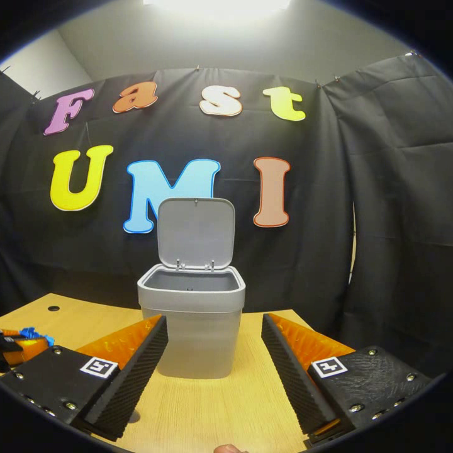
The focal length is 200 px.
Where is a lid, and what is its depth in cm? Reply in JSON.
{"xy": [195, 219], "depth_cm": 46.8}
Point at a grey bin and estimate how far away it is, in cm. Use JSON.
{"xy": [192, 285], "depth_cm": 49.4}
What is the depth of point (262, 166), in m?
0.699
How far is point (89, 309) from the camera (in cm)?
63.1
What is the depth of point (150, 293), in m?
0.308
